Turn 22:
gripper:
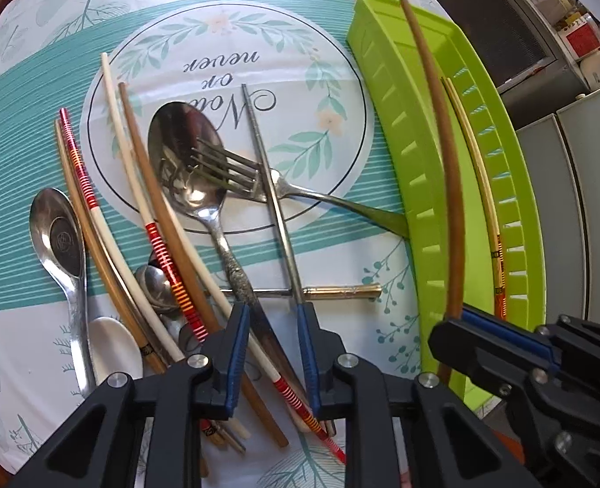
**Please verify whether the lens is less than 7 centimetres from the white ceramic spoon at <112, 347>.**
no

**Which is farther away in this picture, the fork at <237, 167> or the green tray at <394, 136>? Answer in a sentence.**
Of the two, the fork at <237, 167> and the green tray at <394, 136>, the farther is the green tray.

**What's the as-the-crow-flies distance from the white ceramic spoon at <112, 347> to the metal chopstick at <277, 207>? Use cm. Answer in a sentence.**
The distance separating the white ceramic spoon at <112, 347> and the metal chopstick at <277, 207> is roughly 12.5 centimetres.

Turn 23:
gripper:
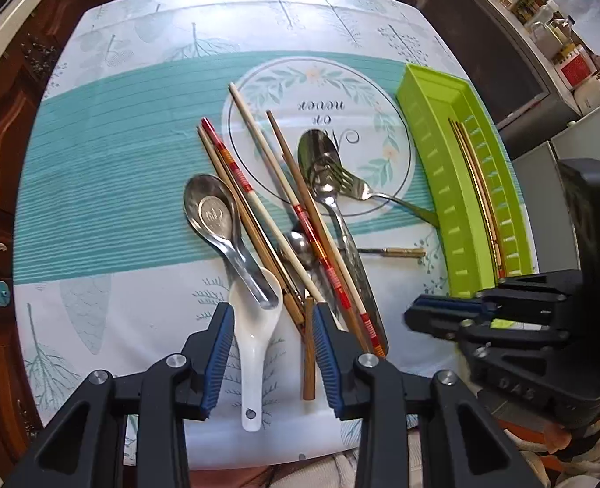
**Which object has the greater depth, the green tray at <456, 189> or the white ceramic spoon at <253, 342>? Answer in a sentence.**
Comparing the white ceramic spoon at <253, 342> and the green tray at <456, 189>, the more distant object is the green tray.

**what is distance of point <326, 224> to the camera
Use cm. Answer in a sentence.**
Seen from the camera, point <326, 224> lies at a depth of 22.9 centimetres.

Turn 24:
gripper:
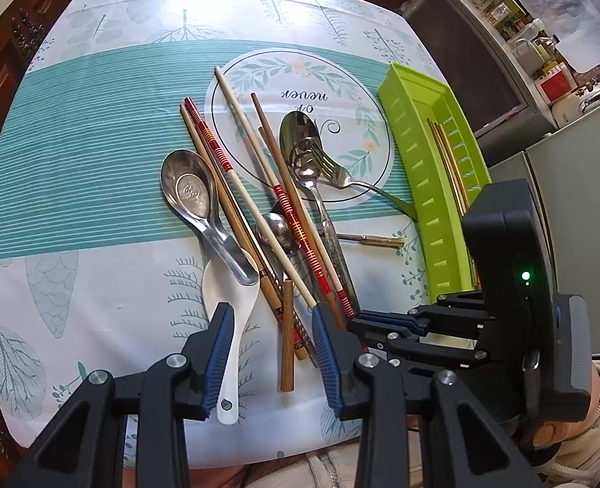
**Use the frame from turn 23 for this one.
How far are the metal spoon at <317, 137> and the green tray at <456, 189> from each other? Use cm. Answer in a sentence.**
The vector from the metal spoon at <317, 137> to the green tray at <456, 189> has a length of 13.8 centimetres.

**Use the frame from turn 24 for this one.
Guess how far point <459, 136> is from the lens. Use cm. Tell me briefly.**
In camera coordinates, point <459, 136> has a depth of 29.4 centimetres.

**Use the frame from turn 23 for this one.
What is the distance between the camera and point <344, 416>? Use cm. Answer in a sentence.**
From where the picture was taken, point <344, 416> is about 6.5 centimetres away.

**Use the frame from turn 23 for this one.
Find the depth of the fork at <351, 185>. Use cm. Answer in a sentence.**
The camera sees the fork at <351, 185> at a depth of 23.8 centimetres.

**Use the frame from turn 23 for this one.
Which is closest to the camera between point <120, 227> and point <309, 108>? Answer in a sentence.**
Between point <120, 227> and point <309, 108>, the one more in the foreground is point <120, 227>.

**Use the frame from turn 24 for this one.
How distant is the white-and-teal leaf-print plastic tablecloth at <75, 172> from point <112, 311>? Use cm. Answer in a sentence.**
Measured point to point, point <112, 311> and the white-and-teal leaf-print plastic tablecloth at <75, 172> are 12.1 centimetres apart.

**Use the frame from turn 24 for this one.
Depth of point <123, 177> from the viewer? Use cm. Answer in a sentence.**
Relative to the camera, point <123, 177> sits at a depth of 17.6 centimetres.

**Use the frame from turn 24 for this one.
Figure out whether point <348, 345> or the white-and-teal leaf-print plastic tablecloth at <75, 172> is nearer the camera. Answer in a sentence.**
Of the white-and-teal leaf-print plastic tablecloth at <75, 172> and point <348, 345>, the shallower in depth is point <348, 345>.

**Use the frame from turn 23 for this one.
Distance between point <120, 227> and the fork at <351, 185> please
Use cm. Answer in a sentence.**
The distance of point <120, 227> from the fork at <351, 185> is about 20.6 centimetres.

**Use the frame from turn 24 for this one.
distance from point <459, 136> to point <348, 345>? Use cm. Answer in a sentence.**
Taking depth into account, point <459, 136> and point <348, 345> are 33.4 centimetres apart.

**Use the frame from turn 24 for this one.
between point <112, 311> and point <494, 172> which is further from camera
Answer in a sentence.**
Of point <112, 311> and point <494, 172>, the one sitting further away is point <494, 172>.

